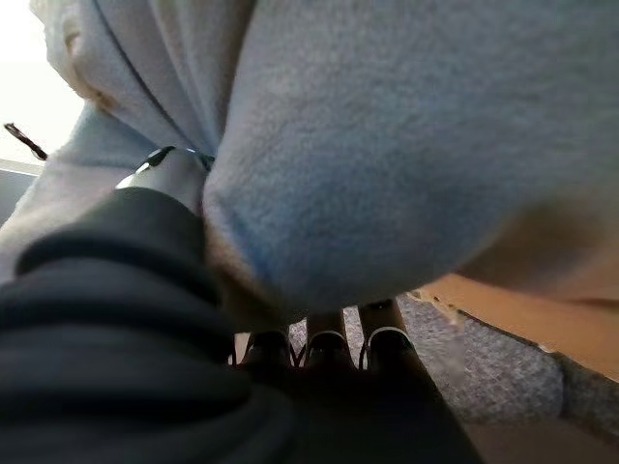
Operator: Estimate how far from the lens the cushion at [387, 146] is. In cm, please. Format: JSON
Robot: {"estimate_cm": 6.2}
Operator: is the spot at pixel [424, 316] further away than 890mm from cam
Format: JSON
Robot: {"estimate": false}
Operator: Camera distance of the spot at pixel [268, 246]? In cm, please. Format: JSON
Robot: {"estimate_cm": 7.4}
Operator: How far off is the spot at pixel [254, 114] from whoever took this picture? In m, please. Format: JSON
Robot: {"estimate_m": 0.072}
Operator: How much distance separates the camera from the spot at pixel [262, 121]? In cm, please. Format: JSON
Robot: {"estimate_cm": 7.1}
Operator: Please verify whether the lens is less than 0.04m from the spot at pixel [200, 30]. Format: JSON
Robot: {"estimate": false}
